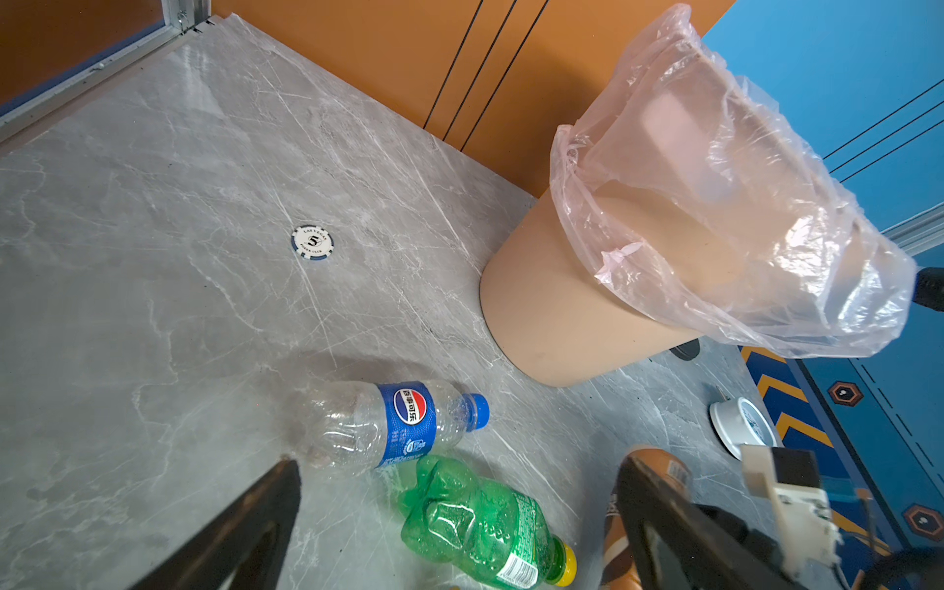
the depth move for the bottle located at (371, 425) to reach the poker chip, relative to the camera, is farther
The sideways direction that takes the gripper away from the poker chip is right.
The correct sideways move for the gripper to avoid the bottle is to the right.
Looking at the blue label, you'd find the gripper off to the right in this shot.
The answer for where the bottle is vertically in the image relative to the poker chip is down.
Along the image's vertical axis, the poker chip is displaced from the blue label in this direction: up.
